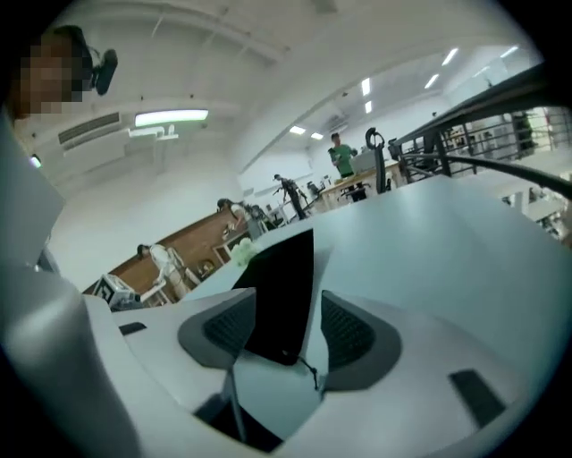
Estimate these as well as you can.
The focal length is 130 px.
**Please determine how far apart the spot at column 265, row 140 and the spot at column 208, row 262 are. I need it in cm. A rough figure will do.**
~289 cm

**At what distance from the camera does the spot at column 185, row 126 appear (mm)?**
About 1988 mm from the camera.

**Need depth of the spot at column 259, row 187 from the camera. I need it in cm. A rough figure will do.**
The camera is 407 cm from the spot at column 259, row 187.

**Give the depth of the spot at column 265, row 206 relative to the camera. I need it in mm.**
Roughly 4156 mm from the viewpoint.

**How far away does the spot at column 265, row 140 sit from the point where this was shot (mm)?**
I'd say 2622 mm.

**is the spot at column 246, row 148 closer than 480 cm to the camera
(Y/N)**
Y

